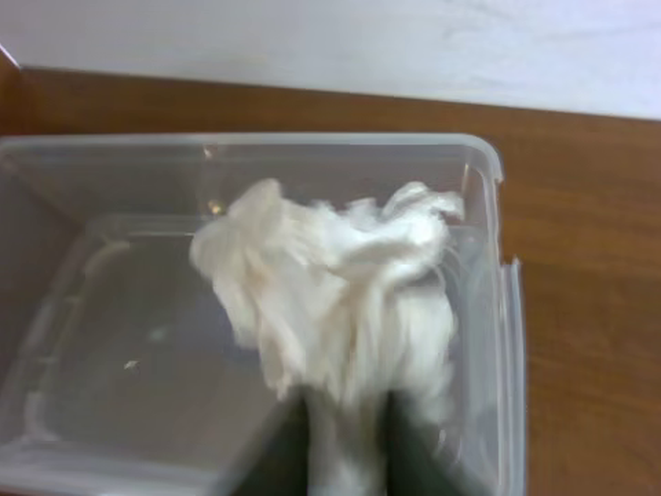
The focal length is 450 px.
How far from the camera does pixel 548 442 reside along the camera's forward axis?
0.26m

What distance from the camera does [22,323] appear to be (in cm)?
34.9

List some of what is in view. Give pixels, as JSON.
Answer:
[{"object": "clear plastic tub", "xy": [61, 332]}, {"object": "crumpled white tissue", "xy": [336, 283]}]

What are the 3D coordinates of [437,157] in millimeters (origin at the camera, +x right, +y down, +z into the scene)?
(62, -52, 256)

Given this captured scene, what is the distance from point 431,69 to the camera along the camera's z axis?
38.1 cm

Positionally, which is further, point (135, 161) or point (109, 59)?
point (109, 59)

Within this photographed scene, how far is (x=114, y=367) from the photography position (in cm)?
32.5

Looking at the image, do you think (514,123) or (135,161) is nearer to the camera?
(135,161)

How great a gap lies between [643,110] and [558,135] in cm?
7.0

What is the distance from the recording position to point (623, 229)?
31.4 cm

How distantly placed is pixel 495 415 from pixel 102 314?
29.1 centimetres

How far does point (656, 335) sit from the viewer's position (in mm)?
274

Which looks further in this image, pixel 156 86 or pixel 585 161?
pixel 156 86

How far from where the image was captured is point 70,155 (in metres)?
0.32

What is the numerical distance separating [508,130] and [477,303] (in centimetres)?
16.7

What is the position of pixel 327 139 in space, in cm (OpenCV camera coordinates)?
(-0.2, -6.5, 26.9)

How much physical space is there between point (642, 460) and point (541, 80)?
0.931 ft

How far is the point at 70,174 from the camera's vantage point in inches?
13.71
